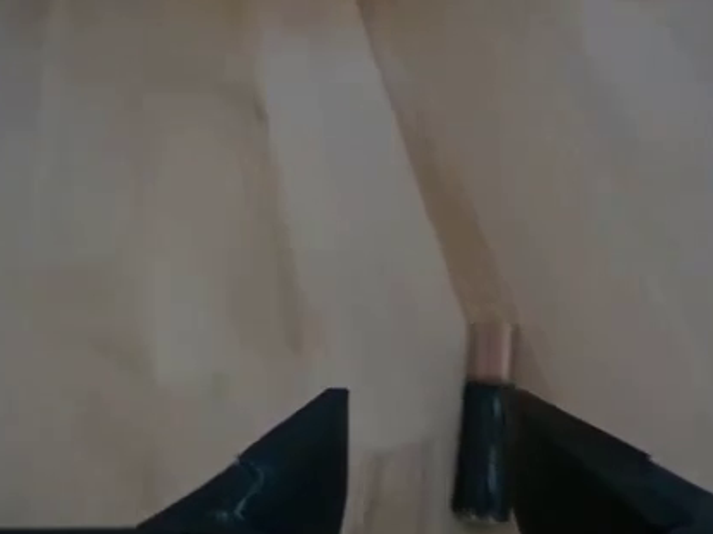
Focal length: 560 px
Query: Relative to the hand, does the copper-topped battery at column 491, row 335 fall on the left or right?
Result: Right.
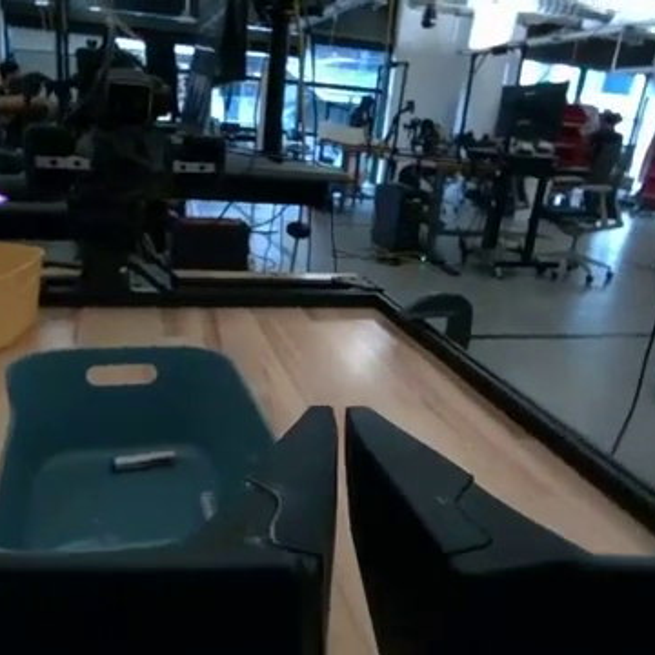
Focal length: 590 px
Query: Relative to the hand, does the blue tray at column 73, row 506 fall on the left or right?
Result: Left.
